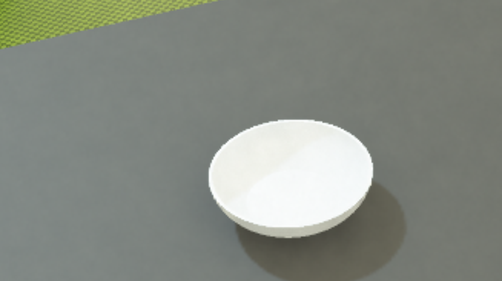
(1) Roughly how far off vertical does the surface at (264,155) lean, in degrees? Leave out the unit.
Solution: 46
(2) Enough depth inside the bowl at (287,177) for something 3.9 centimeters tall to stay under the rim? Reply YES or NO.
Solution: NO
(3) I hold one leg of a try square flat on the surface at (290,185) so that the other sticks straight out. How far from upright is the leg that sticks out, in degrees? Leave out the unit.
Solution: 0
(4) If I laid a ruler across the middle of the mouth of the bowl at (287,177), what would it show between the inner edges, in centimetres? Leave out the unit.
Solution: 8.6
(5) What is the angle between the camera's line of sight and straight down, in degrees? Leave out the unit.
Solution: 51
